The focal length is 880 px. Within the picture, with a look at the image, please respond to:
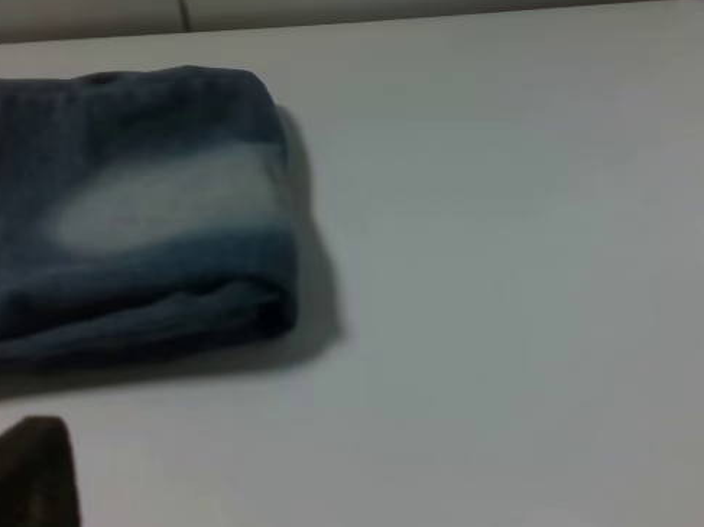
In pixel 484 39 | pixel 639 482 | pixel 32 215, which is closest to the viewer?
pixel 639 482

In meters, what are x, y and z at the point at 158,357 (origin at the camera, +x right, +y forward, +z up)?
(-0.101, 0.468, -0.049)

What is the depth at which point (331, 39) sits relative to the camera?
66.9 cm

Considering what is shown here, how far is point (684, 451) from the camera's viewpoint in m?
0.418

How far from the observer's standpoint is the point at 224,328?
478 millimetres

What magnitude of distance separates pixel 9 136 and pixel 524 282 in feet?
1.057

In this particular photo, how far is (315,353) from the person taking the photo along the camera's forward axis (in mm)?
466

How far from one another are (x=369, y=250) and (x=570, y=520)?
0.192m

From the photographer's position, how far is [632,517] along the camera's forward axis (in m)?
0.396

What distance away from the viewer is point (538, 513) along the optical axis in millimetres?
400

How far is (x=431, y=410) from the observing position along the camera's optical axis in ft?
1.441

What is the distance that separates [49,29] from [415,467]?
1.520 ft

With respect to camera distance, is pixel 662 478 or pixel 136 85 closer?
pixel 662 478

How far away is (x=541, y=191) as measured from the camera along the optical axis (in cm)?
54.4

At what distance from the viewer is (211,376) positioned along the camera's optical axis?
0.459 meters

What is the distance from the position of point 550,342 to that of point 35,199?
300mm

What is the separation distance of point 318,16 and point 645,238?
32.6 centimetres

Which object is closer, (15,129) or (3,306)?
(3,306)

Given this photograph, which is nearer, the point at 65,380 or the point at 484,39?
the point at 65,380

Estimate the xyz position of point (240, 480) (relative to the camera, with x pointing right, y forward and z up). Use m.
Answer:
(-0.052, 0.418, -0.101)

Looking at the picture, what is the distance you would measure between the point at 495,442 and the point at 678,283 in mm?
150

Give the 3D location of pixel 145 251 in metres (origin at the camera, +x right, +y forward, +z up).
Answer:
(-0.108, 0.466, 0.006)

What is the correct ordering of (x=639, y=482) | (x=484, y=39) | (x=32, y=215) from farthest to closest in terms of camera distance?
(x=484, y=39), (x=32, y=215), (x=639, y=482)
